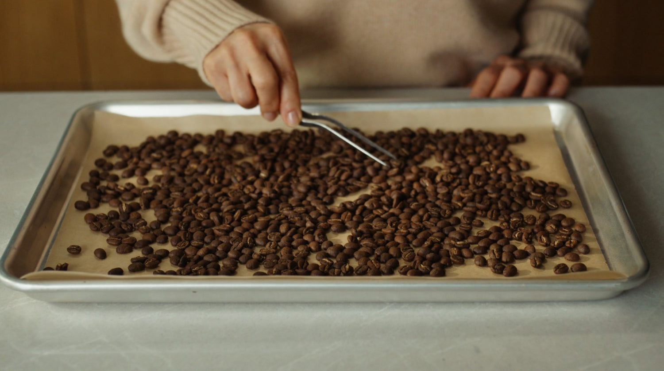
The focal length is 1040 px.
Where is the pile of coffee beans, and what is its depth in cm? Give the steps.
Pixel: (306, 208)
Opposite edges: (79, 200), (585, 228)
Size in the image = sqrt((585 - 79)^2 + (228 - 200)^2) = 507 px
True size ≈ 34.2 cm
Distance = focal length * true size / size in the image = 1040 * 34.2 / 507 = 70.2 cm
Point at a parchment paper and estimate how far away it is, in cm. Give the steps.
Pixel: (362, 119)
Opposite edges: (69, 203), (571, 180)
Size in the image = sqrt((571 - 69)^2 + (203 - 180)^2) = 503 px
True size ≈ 38.0 cm
Distance = focal length * true size / size in the image = 1040 * 38.0 / 503 = 78.6 cm
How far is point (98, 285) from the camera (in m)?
0.599
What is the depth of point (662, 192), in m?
0.706
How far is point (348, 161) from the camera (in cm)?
75.0
